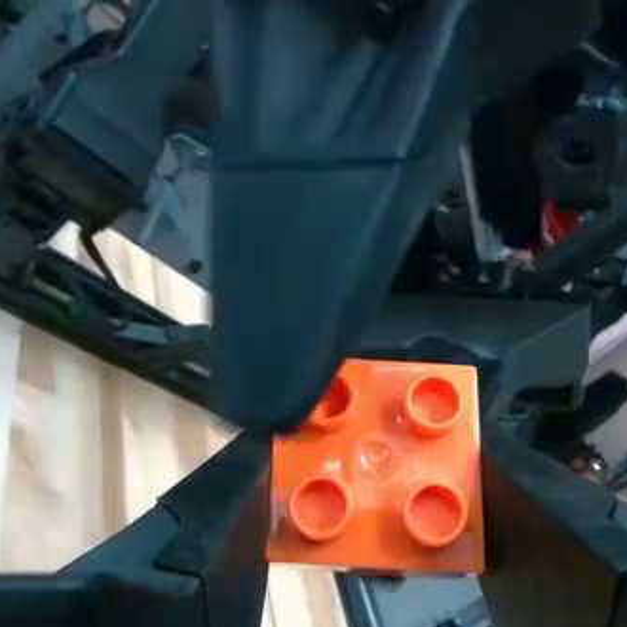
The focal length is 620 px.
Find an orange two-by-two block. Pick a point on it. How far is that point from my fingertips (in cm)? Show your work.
Where the fingertips would meet: at (363, 455), depth ≈ 11.0 cm
Orange two-by-two block: at (379, 474), depth ≈ 9.0 cm
Ahead = object depth - fingertip depth = 9.0 - 11.0 = -2.0 cm
Right of the fingertips ≈ 0.1 cm
Down from the fingertips ≈ 0.0 cm
Distance = sqrt(ahead^2 + right^2 + down^2) = sqrt((-2.0)^2 + 0.1^2 + 0.0^2) = 2.0 cm
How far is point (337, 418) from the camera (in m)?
0.091
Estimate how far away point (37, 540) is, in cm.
34.1
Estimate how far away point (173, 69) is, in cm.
38.0
